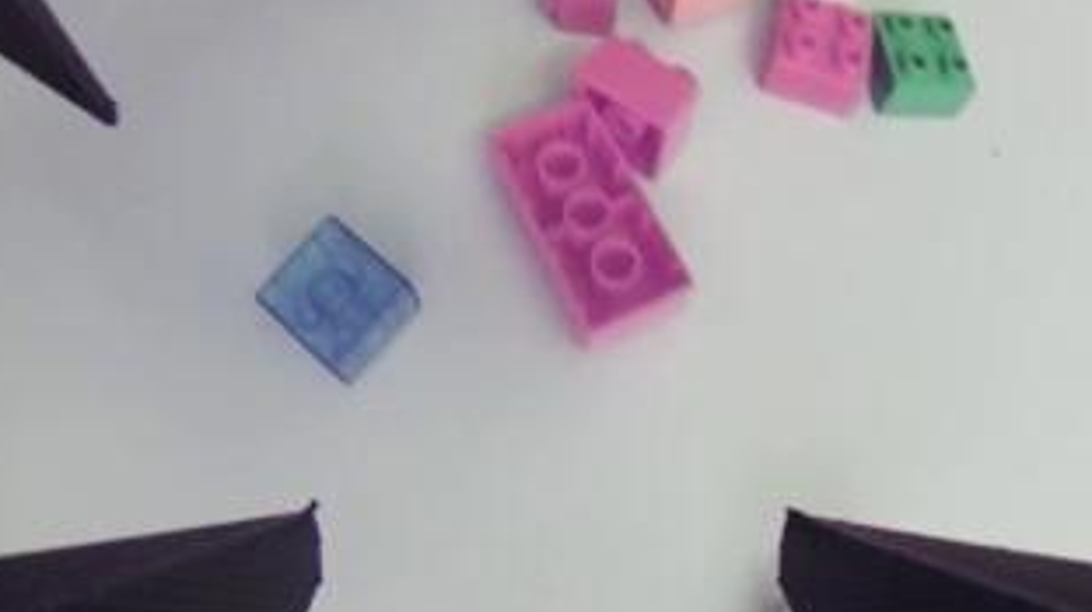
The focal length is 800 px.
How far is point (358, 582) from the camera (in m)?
0.20
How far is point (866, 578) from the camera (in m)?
0.09
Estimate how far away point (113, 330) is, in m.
0.22
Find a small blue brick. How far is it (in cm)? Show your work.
Position in the image: (337, 295)
Edge pixels: (302, 341), (376, 257)
Size in the image = √((376 − 302)² + (341 − 257)²) = 112 px
True size ≈ 3.0 cm
Distance = focal length × true size / size in the image = 800 × 3.0 / 112 = 21.4 cm
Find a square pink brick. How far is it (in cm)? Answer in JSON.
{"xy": [603, 246], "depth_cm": 21.0}
